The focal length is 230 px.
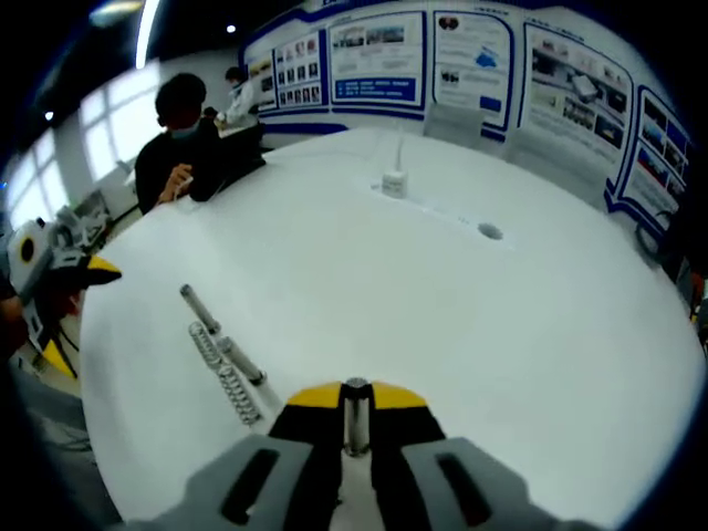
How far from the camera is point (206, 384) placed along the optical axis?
5.95 inches

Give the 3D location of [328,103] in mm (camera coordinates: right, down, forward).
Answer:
(-357, -2046, 2235)

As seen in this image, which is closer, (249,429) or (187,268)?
(249,429)

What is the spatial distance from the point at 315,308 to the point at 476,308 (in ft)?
0.51

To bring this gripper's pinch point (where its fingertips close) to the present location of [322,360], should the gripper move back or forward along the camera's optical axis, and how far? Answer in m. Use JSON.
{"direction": "forward", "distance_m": 0.049}

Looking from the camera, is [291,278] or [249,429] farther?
[291,278]

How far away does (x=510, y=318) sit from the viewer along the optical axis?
194 millimetres

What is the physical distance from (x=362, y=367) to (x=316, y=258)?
0.454ft

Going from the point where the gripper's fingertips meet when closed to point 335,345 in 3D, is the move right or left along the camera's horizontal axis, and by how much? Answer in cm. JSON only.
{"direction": "left", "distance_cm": 2.2}

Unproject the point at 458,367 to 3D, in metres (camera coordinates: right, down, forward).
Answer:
(0.081, 0.075, 0.164)

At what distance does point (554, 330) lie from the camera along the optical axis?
0.18 meters

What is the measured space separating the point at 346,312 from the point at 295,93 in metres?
3.44

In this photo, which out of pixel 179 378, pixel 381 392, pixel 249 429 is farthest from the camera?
pixel 179 378

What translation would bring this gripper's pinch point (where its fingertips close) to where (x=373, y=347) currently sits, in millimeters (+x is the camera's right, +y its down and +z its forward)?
(9, -2, 56)

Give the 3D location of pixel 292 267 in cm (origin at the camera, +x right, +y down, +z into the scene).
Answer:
(-7.3, -0.8, 25.3)

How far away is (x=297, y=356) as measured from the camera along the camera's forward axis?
0.577 ft

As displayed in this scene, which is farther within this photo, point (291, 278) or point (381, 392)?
point (291, 278)

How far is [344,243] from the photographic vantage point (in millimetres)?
280

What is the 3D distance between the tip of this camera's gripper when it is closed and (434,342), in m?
0.08

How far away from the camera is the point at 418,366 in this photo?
6.60 inches

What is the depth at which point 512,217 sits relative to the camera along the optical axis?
0.34 metres

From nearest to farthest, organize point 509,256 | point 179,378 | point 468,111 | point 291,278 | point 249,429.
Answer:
point 249,429 < point 179,378 < point 291,278 < point 509,256 < point 468,111

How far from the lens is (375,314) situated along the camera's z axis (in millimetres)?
205

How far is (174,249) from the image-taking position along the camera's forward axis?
293 millimetres

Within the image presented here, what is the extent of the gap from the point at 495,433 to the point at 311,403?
0.14 metres

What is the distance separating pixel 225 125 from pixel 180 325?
2.44 meters

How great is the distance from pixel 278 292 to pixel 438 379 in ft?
0.56
